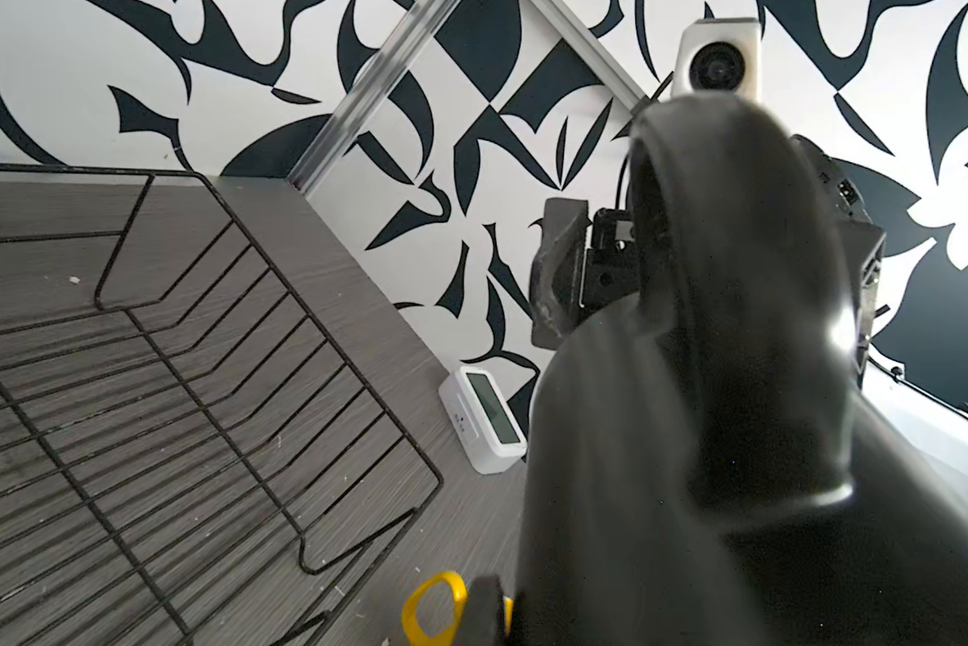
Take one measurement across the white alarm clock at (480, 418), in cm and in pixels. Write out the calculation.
Physical size ~ 14.0 cm
Opposite edges: (455, 371), (507, 467)
Size in the image = sqrt((507 - 455)**2 + (467 - 371)**2) = 109 px
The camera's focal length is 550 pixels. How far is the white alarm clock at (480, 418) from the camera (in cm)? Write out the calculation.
Distance from the camera = focal length * physical size / size in the image = 550 * 14.0 / 109 = 70.6 cm
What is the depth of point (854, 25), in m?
0.69
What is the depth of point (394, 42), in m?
0.82
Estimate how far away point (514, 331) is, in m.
0.86
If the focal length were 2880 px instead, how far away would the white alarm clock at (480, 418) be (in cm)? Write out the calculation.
Distance from the camera = focal length * physical size / size in the image = 2880 * 14.0 / 109 = 369.9 cm
